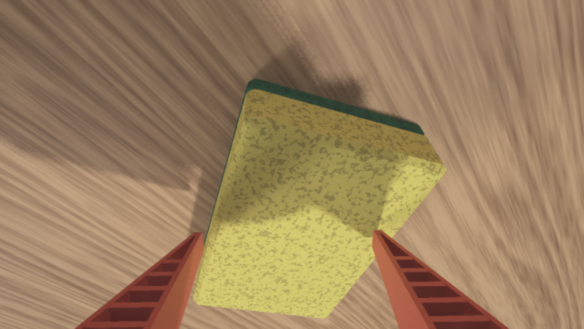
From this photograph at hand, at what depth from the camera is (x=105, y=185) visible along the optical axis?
0.129m

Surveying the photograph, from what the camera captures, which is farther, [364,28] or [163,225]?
[163,225]

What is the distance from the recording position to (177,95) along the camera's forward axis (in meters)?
0.106

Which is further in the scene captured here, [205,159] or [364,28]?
[205,159]

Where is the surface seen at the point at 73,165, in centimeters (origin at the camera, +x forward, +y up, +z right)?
(12.2, -0.1, -8.0)

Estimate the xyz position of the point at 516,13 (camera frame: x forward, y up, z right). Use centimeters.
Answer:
(9.5, 4.3, 6.4)

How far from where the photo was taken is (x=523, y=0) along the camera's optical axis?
9.3cm

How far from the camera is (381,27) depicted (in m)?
0.096

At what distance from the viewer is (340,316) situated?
0.682 feet

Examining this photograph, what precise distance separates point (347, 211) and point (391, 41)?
54mm

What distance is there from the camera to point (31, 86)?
0.101 metres

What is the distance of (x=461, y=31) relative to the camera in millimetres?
97

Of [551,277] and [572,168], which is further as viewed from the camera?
[551,277]

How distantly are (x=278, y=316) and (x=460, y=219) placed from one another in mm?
120

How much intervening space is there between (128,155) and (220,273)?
0.055 meters

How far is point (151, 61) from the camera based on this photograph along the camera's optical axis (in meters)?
0.098

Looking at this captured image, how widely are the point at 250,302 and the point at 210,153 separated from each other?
67 millimetres

